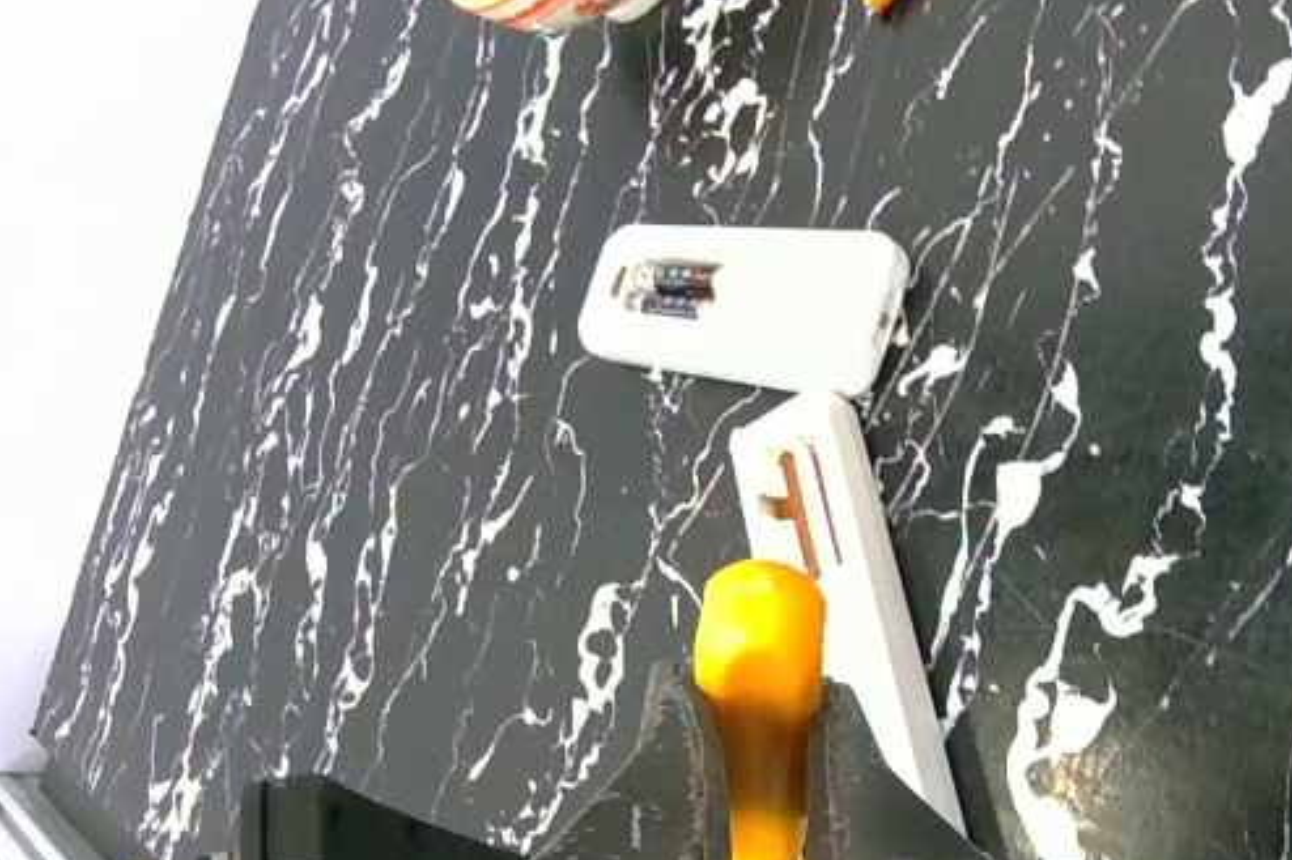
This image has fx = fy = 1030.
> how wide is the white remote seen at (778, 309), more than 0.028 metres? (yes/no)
yes
